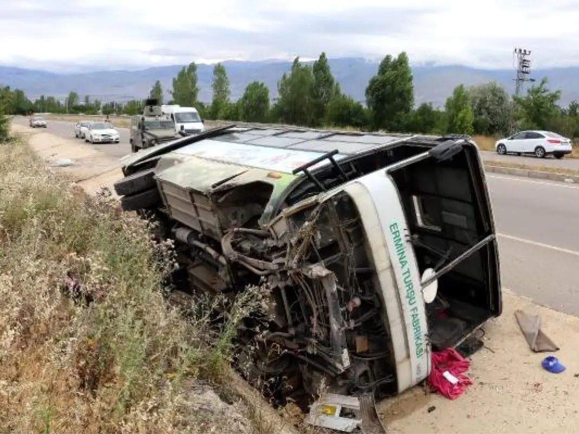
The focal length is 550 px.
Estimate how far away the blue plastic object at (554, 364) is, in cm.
462.5
